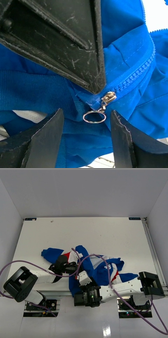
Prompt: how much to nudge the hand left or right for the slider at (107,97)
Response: right: 1.7cm

